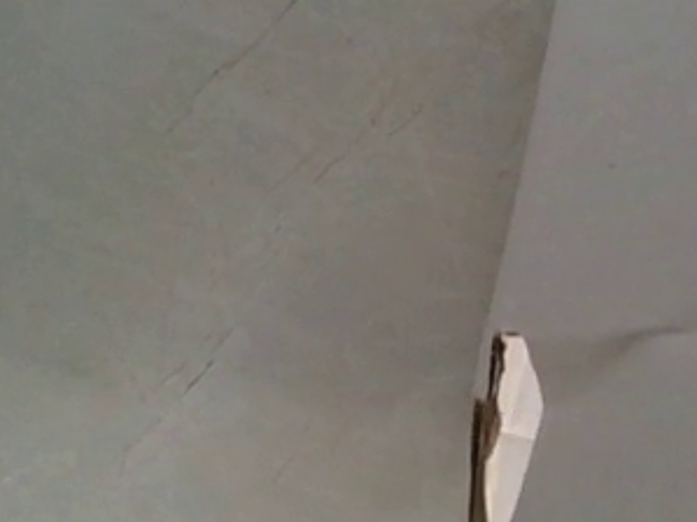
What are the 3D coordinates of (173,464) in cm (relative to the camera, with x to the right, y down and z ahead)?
(-3.8, 4.5, 20.2)

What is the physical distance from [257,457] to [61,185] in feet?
0.239

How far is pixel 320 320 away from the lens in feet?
0.671

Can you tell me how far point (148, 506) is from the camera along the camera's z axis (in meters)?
0.202

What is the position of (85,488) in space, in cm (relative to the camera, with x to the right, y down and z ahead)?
(-5.6, 4.9, 20.2)

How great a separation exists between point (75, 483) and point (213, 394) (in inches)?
1.37

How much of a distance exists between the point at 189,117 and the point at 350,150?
3.6 centimetres

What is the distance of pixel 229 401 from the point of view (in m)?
0.203

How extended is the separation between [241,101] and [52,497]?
0.095m

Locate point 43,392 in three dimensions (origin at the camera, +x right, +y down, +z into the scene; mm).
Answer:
(-65, 29, 204)

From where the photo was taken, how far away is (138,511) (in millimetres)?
201

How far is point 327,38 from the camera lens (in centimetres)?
21.0

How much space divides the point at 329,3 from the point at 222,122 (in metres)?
0.036

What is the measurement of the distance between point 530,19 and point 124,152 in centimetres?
9.6

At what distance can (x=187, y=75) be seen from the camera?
209mm

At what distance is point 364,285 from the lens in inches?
8.08

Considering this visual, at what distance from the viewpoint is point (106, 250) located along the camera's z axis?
206 millimetres

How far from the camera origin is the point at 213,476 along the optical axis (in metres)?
0.202
